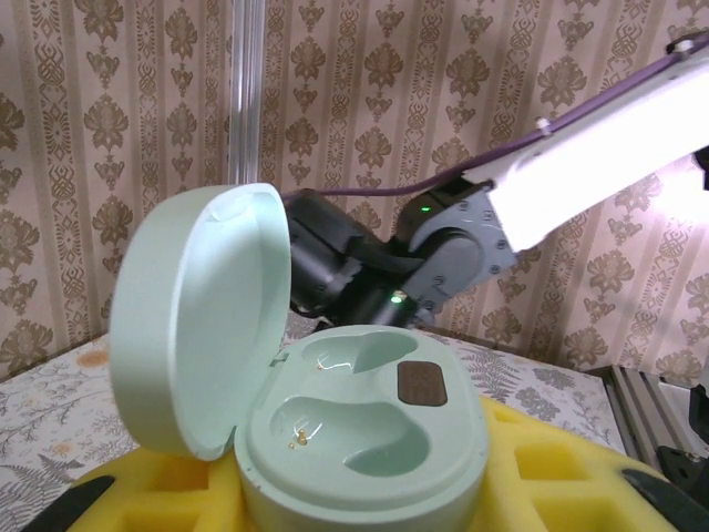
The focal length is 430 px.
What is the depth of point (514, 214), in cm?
27.8
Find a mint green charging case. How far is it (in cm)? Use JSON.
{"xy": [404, 457], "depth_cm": 6.4}
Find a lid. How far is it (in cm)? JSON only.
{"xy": [203, 293], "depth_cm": 7.0}
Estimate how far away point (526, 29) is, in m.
0.644
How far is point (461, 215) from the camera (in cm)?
27.2
